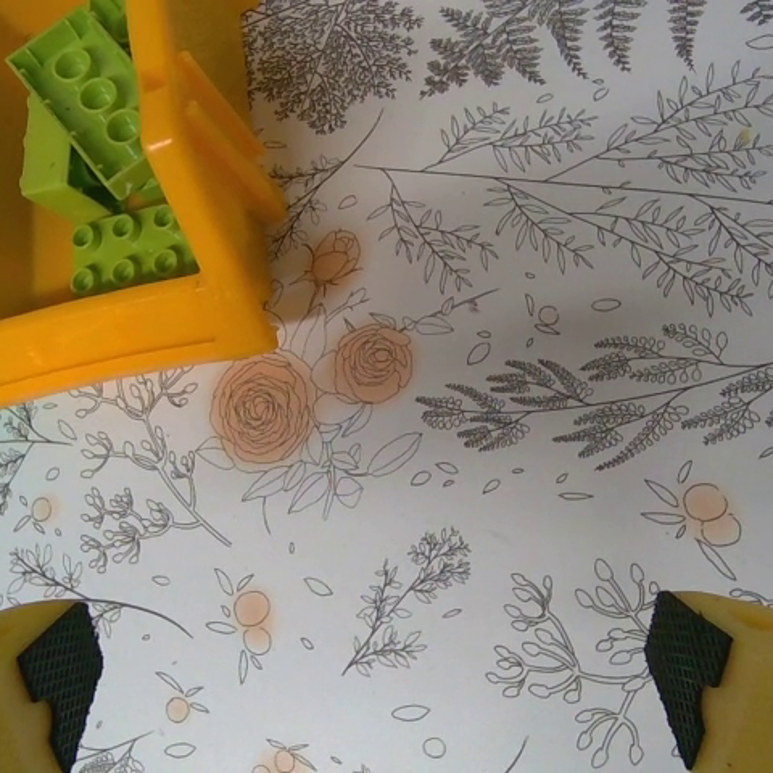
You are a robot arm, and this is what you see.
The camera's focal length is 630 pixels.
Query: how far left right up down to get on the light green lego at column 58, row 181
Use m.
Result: left by 0.103 meters, up by 0.045 meters
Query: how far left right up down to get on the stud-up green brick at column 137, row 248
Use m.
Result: left by 0.077 meters, up by 0.024 meters
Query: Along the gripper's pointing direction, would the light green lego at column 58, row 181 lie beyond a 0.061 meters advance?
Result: yep
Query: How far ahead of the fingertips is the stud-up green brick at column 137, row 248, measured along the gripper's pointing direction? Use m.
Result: 0.142 meters
